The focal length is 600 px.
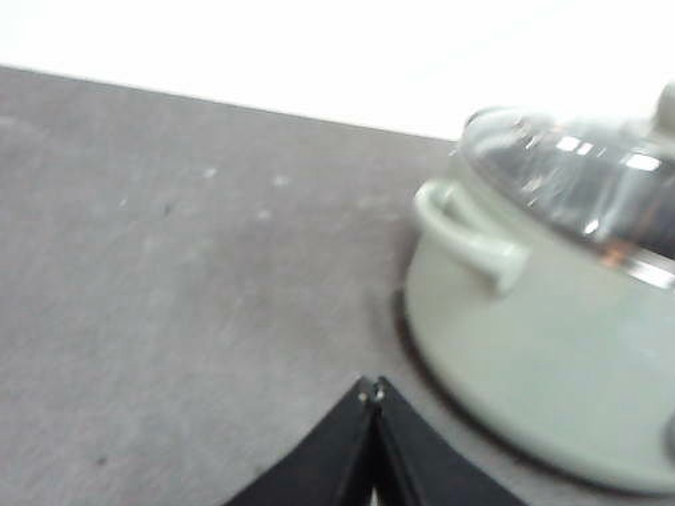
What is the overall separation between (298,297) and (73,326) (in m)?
0.142

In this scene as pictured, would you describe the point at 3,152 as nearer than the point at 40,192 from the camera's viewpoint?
No

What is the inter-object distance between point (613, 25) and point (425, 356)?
0.587 m

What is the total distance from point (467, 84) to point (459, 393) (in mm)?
530

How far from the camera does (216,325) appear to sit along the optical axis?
1.254 feet

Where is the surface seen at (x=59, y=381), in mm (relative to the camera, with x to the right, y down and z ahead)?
(-143, 67, 320)

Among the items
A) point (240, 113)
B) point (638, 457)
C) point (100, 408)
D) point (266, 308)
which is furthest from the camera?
point (240, 113)

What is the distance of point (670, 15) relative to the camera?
0.741 metres

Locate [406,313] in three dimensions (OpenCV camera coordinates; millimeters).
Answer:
(45, 40, 392)

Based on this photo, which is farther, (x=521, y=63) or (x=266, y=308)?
(x=521, y=63)

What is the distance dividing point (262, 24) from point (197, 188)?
0.260 meters

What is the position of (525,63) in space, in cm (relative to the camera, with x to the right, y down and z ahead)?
(23.6, -23.9, 75.9)

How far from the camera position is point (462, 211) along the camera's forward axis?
31.7 centimetres

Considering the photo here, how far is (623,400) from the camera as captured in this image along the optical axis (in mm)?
274

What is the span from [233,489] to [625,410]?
0.188 metres

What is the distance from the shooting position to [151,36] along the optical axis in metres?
0.692

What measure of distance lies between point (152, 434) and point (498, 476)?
0.595 feet

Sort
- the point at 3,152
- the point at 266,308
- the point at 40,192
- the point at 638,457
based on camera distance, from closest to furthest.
the point at 638,457 → the point at 266,308 → the point at 40,192 → the point at 3,152

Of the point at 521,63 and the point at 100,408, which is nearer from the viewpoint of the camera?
the point at 100,408

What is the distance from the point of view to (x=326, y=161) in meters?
0.646

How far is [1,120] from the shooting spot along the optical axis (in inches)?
22.54

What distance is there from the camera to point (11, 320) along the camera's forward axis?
0.353m

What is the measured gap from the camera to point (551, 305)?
277 millimetres
